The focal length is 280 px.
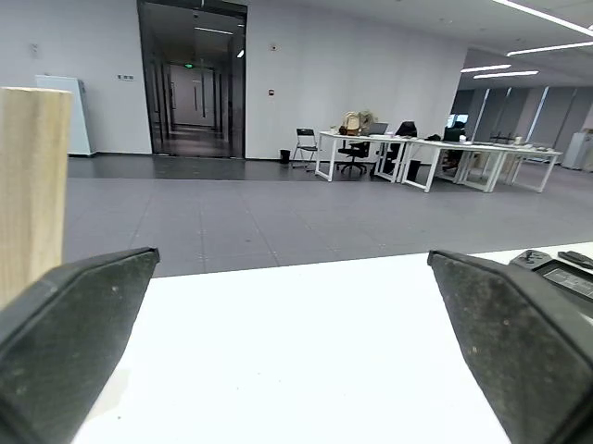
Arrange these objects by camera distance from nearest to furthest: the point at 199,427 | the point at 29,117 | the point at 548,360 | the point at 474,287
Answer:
the point at 548,360
the point at 474,287
the point at 29,117
the point at 199,427

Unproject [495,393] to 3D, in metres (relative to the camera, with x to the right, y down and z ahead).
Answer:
(0.048, 0.037, 0.067)

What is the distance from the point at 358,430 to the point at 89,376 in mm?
230

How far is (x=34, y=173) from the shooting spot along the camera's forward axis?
15.9cm

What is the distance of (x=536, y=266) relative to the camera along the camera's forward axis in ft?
1.51

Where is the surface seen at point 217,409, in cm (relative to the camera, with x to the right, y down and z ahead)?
(-6.5, 14.4, 23.6)

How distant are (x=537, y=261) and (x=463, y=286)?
0.54m

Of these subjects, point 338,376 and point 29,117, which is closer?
point 29,117

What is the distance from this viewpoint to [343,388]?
26.4 cm

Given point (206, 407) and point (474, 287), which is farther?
point (206, 407)

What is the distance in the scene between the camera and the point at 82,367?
0.204ft

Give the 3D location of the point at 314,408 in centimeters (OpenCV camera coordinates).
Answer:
(1.7, 14.8, 24.4)

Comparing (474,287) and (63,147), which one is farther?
(63,147)

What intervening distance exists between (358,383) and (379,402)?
0.081 feet

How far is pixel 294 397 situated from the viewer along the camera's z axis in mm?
253

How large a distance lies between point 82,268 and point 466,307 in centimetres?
9.7

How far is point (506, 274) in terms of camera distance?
0.07 metres

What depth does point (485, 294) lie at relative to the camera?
0.229ft

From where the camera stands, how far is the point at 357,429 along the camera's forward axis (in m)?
0.23

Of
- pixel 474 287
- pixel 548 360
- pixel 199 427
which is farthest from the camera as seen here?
pixel 199 427

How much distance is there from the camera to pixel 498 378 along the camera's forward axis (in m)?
0.07

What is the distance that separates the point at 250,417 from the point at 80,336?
0.696 feet
